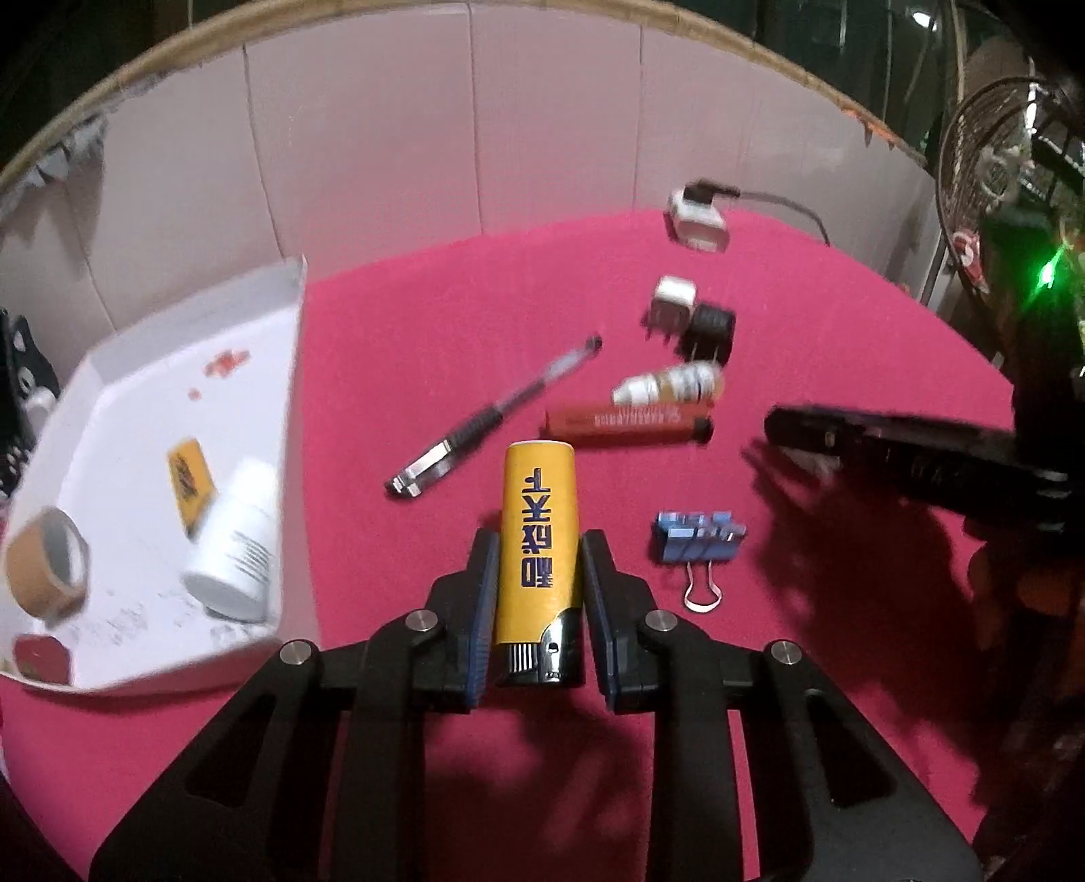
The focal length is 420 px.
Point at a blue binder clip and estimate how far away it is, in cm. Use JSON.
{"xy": [699, 537], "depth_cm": 14.3}
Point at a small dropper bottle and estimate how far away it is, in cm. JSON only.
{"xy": [672, 384], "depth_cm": 19.6}
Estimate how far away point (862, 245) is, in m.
0.757
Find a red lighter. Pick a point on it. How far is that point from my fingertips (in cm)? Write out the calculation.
Where the fingertips would meet: pixel (535, 553), depth ≈ 13.1 cm
Red lighter: pixel (628, 425), depth ≈ 18.7 cm
Forward = object depth - fingertip depth = 18.7 - 13.1 = 5.6 cm
Right of the fingertips ≈ 4.2 cm
Down from the fingertips ≈ -4.4 cm
Straight-line distance = √(forward² + right² + down²) = √(5.6² + 4.2² + (-4.4)²) = 8.3 cm
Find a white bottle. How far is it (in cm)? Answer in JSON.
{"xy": [234, 537], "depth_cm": 11.8}
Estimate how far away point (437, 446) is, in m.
0.182
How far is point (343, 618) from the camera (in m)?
0.136
